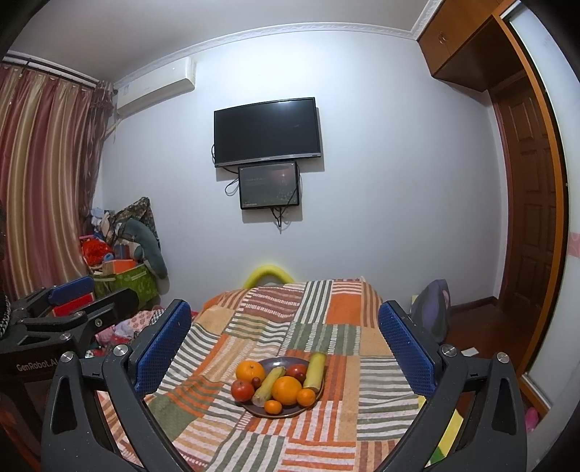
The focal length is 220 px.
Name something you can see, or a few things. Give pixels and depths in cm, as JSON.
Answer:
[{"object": "dark round plate", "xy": [279, 361], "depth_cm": 50.0}, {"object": "patchwork-cloth table", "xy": [319, 327], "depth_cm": 63.9}]

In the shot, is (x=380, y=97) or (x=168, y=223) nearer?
(x=380, y=97)

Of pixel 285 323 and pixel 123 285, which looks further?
pixel 123 285

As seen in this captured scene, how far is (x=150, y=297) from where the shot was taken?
1.554 m

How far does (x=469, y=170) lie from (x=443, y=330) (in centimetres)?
124.7

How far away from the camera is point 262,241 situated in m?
1.546

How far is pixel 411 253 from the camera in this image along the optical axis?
1.434 m

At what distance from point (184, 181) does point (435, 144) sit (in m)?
1.928

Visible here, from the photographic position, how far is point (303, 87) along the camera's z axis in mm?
1340

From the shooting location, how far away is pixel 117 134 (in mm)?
1559

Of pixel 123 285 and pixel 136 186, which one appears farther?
pixel 136 186

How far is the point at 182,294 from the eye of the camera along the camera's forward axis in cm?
169.2

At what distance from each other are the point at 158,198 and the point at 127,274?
654 mm

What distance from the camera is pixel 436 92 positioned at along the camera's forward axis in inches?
46.87

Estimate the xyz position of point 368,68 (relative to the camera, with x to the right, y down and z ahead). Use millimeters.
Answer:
(649, -1318, 1244)

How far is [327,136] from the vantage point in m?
1.383

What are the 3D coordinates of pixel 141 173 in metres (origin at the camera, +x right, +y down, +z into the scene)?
(-1.203, -0.570, 1.575)

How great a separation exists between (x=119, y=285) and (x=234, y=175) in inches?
45.04
